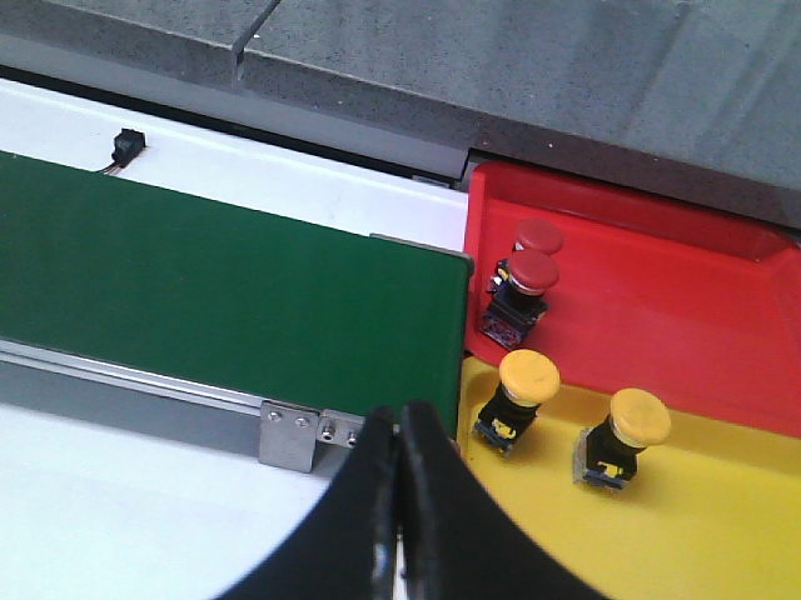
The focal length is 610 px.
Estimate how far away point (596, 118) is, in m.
0.57
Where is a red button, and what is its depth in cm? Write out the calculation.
Location: (538, 234)
Edge pixels: (517, 232), (563, 239)
Size in pixels = sqrt((563 - 517)^2 + (239 - 232)^2) = 47 px
Physical size ≈ 3.5 cm
Depth = focal length * physical size / size in pixels = 610 * 3.5 / 47 = 45.4 cm
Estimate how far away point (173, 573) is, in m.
0.34
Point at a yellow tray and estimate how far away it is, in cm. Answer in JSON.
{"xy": [705, 525], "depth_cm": 40.8}
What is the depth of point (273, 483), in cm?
38.0
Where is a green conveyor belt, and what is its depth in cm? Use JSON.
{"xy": [138, 275], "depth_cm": 38.1}
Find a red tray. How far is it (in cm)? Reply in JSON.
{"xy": [673, 300], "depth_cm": 55.6}
